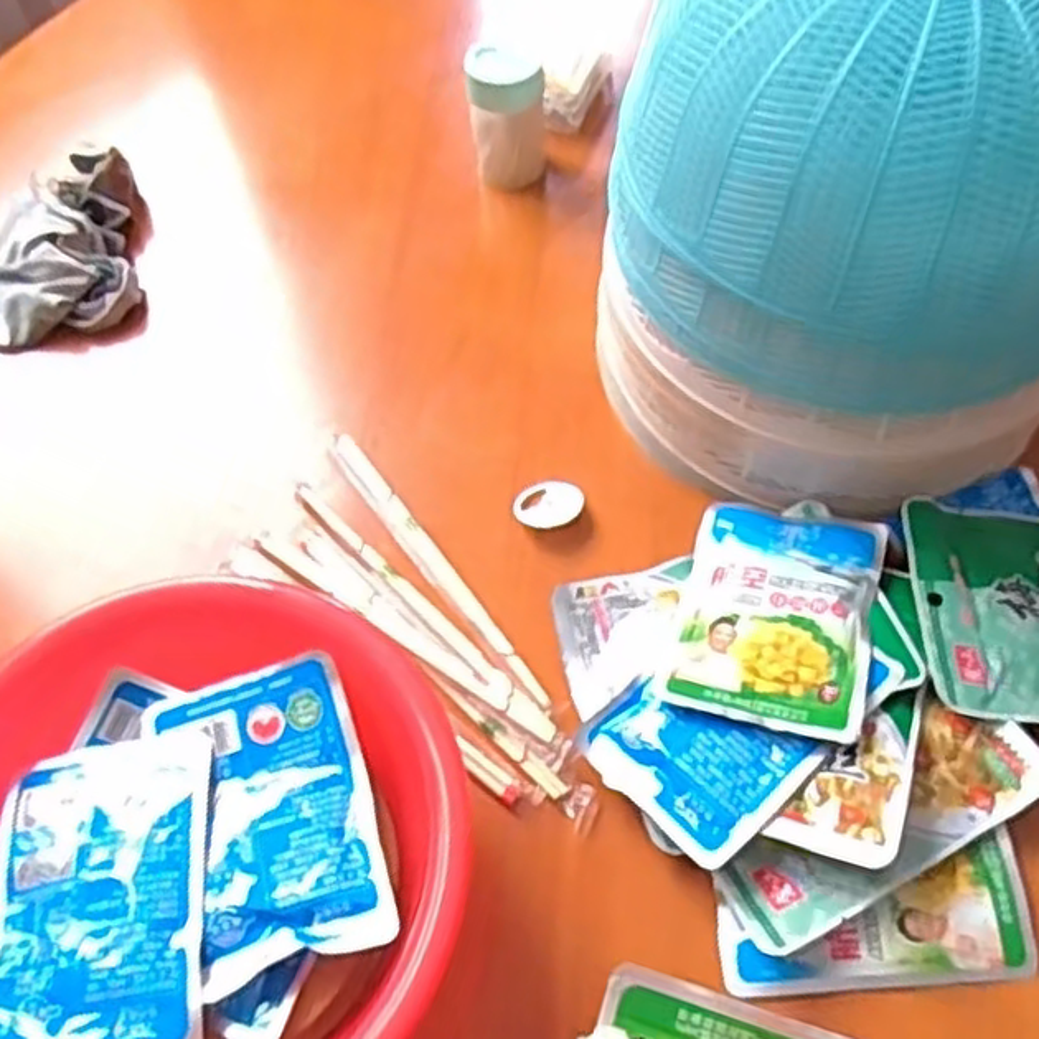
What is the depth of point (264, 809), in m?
0.429
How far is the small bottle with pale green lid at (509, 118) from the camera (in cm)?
67.7
